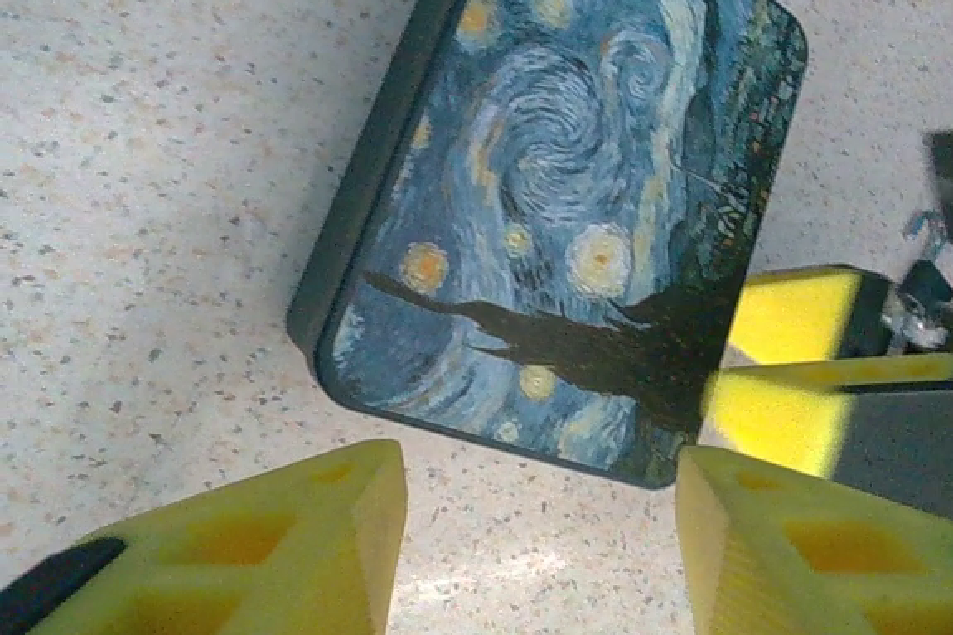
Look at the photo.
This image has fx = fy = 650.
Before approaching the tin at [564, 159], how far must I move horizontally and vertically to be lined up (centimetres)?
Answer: 0.7 cm right, 0.8 cm up
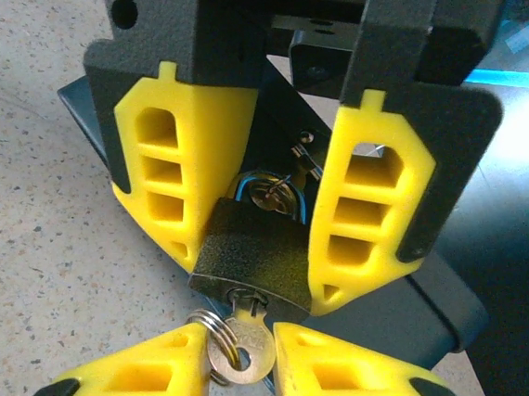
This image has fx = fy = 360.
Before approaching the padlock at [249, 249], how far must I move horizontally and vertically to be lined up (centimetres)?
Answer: 0.2 cm right, 2.2 cm up
